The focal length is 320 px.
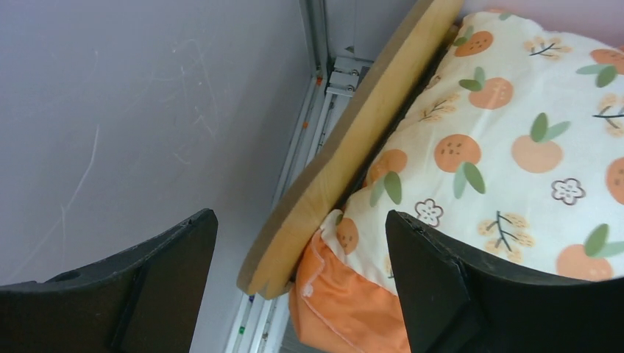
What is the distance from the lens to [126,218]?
7.71 inches

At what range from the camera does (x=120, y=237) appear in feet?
0.637

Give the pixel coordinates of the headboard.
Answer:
(353, 140)

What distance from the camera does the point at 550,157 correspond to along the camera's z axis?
0.837ft

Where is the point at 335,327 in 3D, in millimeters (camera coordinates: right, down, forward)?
(22, 140, 294)

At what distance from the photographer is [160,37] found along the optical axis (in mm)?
183

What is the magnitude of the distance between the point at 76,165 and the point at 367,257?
0.730ft

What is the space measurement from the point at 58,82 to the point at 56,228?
68 millimetres

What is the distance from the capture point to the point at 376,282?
29.2 centimetres

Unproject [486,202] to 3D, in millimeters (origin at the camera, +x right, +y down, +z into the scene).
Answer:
(142, 21, 257)

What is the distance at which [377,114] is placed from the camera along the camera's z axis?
0.263m

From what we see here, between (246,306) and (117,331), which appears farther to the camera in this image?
(246,306)

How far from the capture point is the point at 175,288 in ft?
0.316

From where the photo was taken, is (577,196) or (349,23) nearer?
(577,196)

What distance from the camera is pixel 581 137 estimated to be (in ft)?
0.830

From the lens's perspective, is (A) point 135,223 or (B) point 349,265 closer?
(A) point 135,223

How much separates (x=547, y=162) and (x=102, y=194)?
31.7cm

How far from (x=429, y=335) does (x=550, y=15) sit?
0.410 metres
